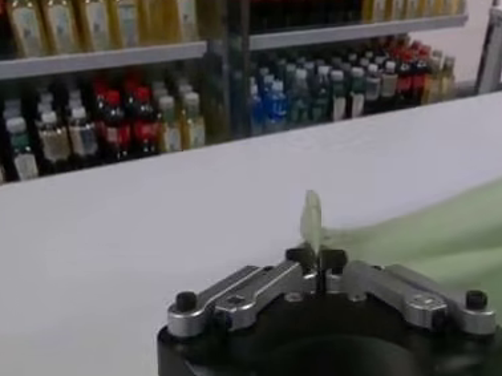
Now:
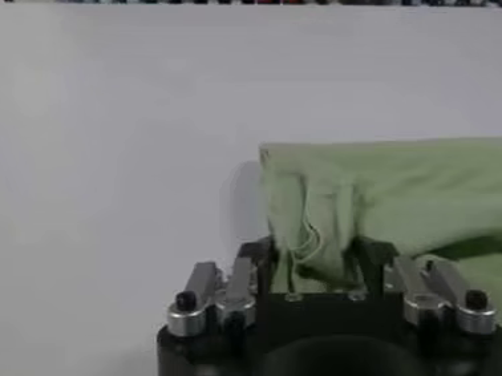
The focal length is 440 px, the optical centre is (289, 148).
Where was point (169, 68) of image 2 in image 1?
[84, 307]
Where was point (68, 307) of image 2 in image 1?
out of view
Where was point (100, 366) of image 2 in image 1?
out of view
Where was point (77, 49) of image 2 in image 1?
out of view
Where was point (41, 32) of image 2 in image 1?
out of view
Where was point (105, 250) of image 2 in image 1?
out of view
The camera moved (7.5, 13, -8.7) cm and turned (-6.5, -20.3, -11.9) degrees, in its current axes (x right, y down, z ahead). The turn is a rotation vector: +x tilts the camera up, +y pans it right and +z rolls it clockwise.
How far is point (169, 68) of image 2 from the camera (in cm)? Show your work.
Same point in image 1: (84, 307)
Lens distortion: small
Without the rotation = (84, 307) rotated by (6.5, 20.3, 11.9) degrees = (236, 215)
Parallax in y = 215 − 68 = 147 px
Pixels from centre = 215 − 148 = 67 px
Depth = (focal length × move down − pixels from centre × move ahead) / parallax = (440 × 13 − 67 × (-8.7)) / 147 = (5720 − (-582.9)) / 147 = 6302.9 / 147 = 42.9 cm
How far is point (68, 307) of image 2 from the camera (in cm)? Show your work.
Same point in image 1: out of view, so can't triangulate
Depth by eye ≈ 21.4 cm
